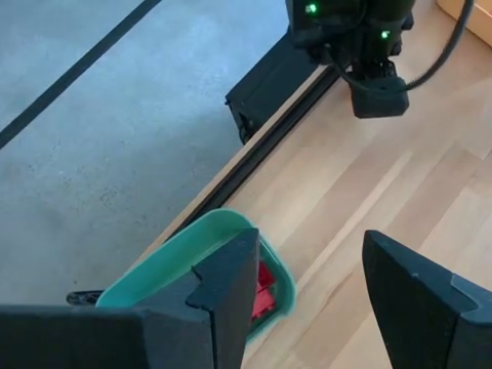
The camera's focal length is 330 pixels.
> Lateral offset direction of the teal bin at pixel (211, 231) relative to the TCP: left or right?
left
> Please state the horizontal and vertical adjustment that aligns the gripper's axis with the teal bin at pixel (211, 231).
9.9 centimetres left / 13.7 centimetres down
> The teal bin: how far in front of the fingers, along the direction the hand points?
about 27.5 centimetres
